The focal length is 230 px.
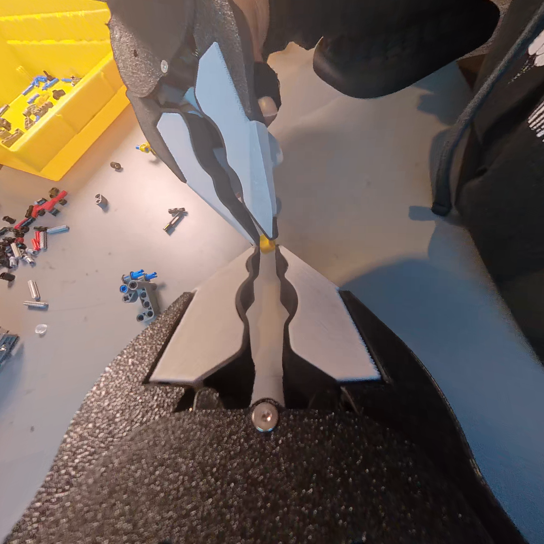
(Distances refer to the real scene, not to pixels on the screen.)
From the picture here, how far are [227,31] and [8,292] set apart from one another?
0.977ft

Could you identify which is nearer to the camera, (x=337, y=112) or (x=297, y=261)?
(x=297, y=261)

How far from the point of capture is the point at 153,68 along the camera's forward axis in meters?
0.131

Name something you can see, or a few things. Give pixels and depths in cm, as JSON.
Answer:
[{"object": "yellow bin", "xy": [59, 123], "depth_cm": 25.2}, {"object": "grey-blue assembly", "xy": [141, 294], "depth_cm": 18.1}]

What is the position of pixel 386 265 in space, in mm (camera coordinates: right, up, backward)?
(84, 4, -167)

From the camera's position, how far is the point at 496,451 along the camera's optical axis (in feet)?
0.387

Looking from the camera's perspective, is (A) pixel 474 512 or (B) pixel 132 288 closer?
(A) pixel 474 512

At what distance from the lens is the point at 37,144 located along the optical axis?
0.795 ft

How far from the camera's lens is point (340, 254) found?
0.178 m

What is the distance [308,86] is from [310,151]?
10.7 cm

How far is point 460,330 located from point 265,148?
0.162 metres

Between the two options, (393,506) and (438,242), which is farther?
(438,242)

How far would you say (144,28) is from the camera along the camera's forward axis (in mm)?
125

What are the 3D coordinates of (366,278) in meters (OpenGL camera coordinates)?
(0.069, -0.005, -0.166)

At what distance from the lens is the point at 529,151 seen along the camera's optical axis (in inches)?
4.41

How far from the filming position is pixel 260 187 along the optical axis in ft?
0.440

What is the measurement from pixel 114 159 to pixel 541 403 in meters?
0.427

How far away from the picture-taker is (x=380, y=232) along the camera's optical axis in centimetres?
17.8
